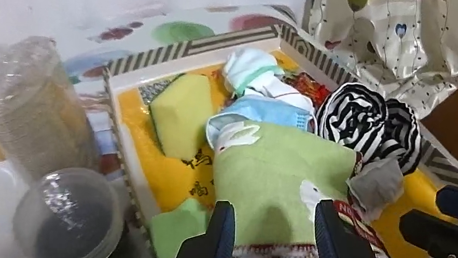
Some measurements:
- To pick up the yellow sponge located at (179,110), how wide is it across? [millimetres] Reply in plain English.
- The estimated width of the yellow sponge located at (179,110) is 47 millimetres.
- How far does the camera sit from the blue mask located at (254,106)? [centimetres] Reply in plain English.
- The depth of the blue mask located at (254,106) is 26.6 centimetres.
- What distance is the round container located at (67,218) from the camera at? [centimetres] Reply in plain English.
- Looking through the camera, the round container located at (67,218) is about 14.5 centimetres away.
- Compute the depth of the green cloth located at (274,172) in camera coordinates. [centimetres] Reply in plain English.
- The distance from the camera to the green cloth located at (274,172) is 19.0 centimetres.
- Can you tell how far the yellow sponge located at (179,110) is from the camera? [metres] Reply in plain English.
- Measured from the camera, the yellow sponge located at (179,110) is 0.229 metres away.
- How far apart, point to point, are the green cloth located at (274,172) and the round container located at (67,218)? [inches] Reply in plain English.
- The round container located at (67,218) lies at a distance from the green cloth located at (274,172) of about 4.9 inches.
